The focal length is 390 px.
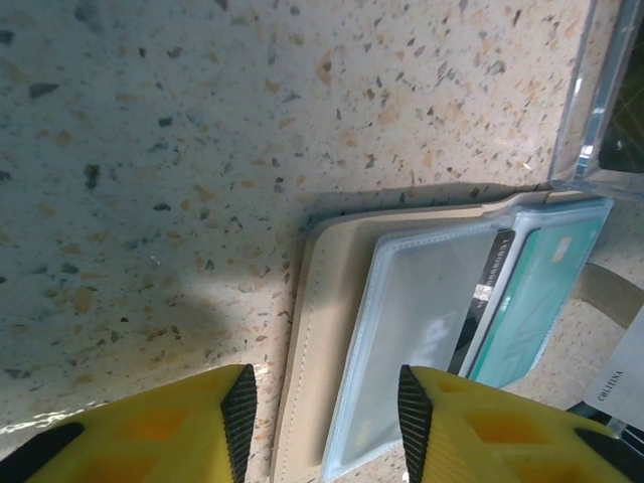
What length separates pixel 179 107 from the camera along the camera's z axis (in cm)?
6.7

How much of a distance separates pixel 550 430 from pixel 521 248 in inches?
3.31

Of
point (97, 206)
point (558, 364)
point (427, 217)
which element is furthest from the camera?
point (558, 364)

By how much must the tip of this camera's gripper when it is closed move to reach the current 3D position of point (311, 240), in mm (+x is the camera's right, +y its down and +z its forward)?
(-4, -34, 2)

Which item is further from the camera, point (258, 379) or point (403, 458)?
point (403, 458)

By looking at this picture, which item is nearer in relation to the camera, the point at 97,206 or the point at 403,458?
the point at 97,206

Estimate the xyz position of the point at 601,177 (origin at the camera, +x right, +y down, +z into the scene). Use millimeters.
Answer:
(101, -23, 140)

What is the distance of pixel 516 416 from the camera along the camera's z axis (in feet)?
0.218

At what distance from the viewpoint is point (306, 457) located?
0.464 feet

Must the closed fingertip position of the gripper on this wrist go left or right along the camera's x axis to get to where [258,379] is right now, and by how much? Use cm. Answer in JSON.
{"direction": "left", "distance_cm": 1.9}

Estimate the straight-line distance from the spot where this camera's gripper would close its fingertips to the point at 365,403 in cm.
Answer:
3.8

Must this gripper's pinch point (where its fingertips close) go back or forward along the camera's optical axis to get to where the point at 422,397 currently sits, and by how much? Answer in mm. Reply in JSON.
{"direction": "back", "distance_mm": 20}

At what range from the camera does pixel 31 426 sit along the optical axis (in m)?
0.080

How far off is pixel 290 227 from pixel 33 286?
5.0cm

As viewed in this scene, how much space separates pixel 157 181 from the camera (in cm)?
7.1

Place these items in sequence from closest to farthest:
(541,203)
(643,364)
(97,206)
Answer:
(97,206) < (541,203) < (643,364)

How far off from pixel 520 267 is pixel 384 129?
0.080m

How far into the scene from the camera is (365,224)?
0.323ft

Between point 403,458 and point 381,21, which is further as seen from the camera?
point 403,458

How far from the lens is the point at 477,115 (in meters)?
0.107

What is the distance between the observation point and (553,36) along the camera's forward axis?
109mm

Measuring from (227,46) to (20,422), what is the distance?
84 mm

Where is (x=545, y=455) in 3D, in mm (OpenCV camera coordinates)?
(32, 31, 55)

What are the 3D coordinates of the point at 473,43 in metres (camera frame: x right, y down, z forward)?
(0.037, -0.048, 0.095)

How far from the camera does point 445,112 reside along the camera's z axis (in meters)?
0.100

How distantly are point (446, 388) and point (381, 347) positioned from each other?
40 mm
